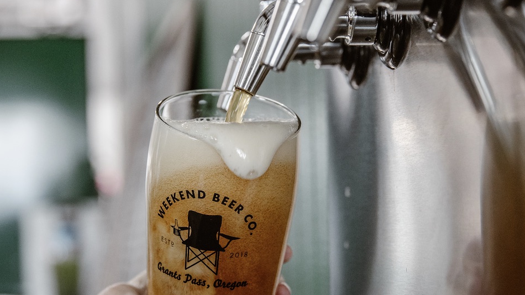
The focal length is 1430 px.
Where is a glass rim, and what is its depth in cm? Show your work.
Position in the image: (222, 93)
Opposite edges: (161, 99), (297, 113)
Span in pixels = sqrt((297 - 161)^2 + (113 - 99)^2) = 137 px
Real span ≈ 7.0 cm
Depth = focal length * real span / span in pixels = 1430 * 7.0 / 137 = 73.1 cm
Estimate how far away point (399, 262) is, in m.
0.73
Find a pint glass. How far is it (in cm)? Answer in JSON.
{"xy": [215, 247], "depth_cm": 66.2}
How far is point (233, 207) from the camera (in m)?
0.66
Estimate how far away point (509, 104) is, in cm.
61.6
